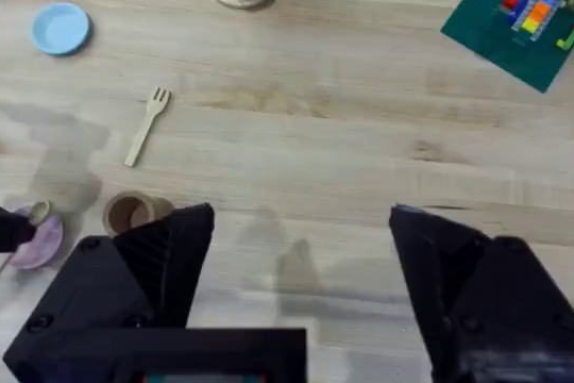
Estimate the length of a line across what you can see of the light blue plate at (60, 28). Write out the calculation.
True size: about 8.3 cm
Edges: (32, 30), (91, 30)
Size in pixels = 91 - 32 = 59 px
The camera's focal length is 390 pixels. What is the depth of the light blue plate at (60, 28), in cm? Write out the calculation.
Distance = focal length * true size / size in pixels = 390 * 8.3 / 59 = 54.9 cm
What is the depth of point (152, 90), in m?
0.52
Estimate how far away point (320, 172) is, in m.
0.49
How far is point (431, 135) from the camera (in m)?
0.50
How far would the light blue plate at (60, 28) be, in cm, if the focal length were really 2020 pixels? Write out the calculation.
Distance = focal length * true size / size in pixels = 2020 * 8.3 / 59 = 284.2 cm
